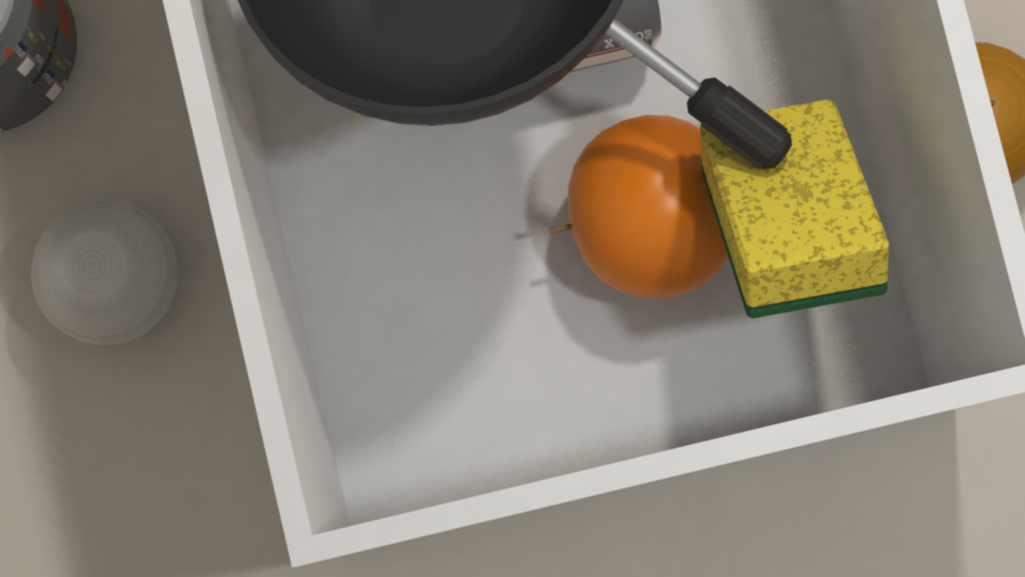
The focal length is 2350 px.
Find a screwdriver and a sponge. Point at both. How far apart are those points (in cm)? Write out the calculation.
Screwdriver: pixel (716, 106), depth: about 97.7 cm
Sponge: pixel (798, 217), depth: about 97.3 cm
Difference across the image: about 5.7 cm
Depth difference = 97.7 - 97.3 = 0.4 cm
Straight-line distance = sqrt(difference across the image^2 + depth difference^2) = sqrt(5.7^2 + 0.4^2) = 5.7 cm
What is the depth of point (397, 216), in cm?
111.5
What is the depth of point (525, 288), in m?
1.112
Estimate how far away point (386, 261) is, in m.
1.113
